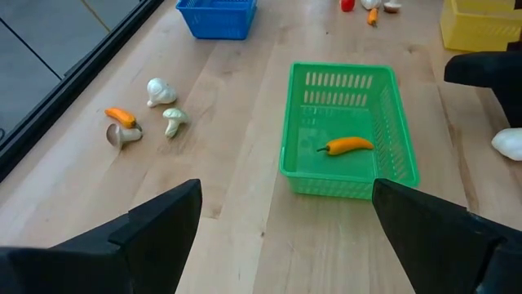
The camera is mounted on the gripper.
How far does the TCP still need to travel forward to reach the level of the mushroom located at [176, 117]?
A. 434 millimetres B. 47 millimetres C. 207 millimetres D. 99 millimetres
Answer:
C
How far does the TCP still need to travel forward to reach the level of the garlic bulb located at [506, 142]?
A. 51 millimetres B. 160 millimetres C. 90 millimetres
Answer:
B
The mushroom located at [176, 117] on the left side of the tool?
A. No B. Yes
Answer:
B
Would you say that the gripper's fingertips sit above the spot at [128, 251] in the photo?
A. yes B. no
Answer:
A
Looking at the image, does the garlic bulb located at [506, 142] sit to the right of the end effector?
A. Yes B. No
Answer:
A
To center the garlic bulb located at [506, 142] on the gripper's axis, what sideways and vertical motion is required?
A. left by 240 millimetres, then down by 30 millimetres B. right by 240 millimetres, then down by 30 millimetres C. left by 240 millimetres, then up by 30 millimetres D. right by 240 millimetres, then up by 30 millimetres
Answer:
B
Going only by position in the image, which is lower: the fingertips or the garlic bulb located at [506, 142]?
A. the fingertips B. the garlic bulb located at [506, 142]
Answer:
A
